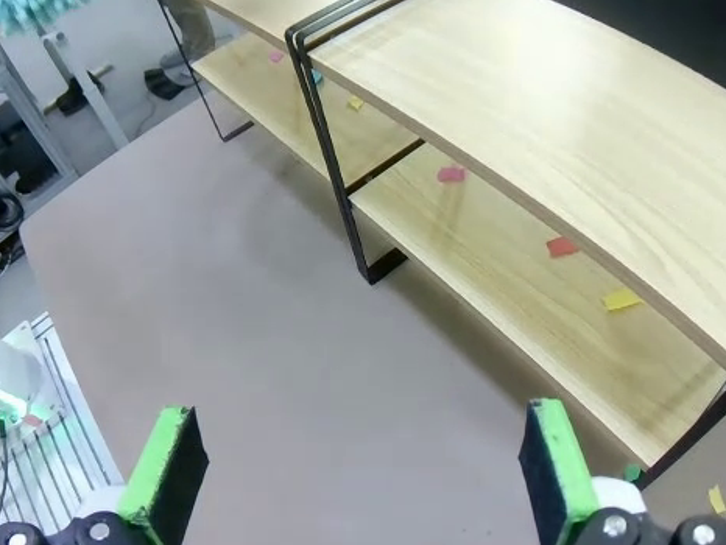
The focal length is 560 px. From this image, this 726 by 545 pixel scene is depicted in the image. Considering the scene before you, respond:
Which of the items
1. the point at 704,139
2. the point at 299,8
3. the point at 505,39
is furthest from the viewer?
the point at 299,8

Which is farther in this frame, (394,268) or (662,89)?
(394,268)

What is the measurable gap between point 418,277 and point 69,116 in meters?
2.89

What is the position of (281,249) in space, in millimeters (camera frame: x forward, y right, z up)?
(773, -113, 31)

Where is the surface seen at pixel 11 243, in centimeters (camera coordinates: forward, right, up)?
(216.8, -156.2, 13.3)

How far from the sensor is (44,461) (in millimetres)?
787

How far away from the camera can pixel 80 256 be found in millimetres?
841

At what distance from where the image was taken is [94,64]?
2.90 m

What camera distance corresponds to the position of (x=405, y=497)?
553 millimetres

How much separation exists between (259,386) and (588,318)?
0.39m

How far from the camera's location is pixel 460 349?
25.28 inches

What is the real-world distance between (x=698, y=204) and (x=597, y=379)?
18.4 cm

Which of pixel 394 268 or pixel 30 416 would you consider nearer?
pixel 394 268

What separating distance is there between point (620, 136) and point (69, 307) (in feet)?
2.55

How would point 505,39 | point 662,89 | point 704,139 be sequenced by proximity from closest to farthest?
point 704,139, point 662,89, point 505,39

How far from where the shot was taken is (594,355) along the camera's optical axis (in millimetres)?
441

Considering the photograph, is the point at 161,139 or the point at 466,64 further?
the point at 161,139

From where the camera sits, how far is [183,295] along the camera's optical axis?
0.76 m

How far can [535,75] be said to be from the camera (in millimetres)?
382

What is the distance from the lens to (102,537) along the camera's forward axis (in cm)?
8.6

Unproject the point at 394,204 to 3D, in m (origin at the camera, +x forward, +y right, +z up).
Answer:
(0.572, 0.033, 0.069)

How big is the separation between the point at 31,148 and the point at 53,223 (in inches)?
72.06

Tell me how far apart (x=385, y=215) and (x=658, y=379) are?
0.30 metres
